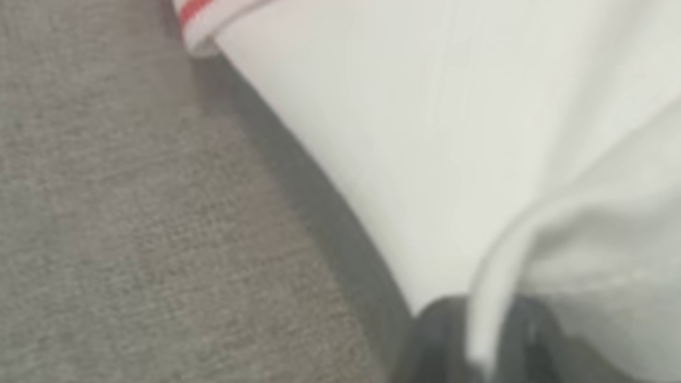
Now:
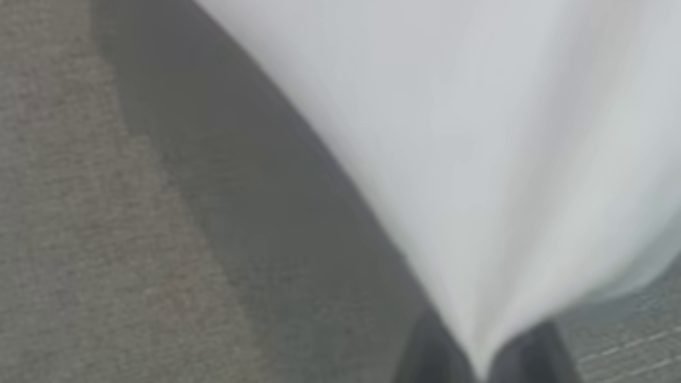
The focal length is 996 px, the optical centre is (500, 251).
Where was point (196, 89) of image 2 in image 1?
[386, 321]
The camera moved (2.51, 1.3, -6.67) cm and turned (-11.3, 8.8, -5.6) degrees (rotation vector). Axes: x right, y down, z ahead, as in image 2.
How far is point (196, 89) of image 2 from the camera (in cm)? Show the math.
Same point in image 1: (386, 321)
Lens distortion: small
With the camera's turn undone = (386, 321) rotated by (11.3, -8.8, 5.6) degrees = (229, 103)
Parallax in x = 229 - 196 = 33 px
Pixels from centre = 229 - 500 = -271 px
Depth = (focal length · move right - pixels from centre · move ahead) / parallax = (996 · 2.51 - (-271) · (-6.67)) / 33 = (2499.96 - 1807.57) / 33 = 692.39 / 33 = 21.0 cm
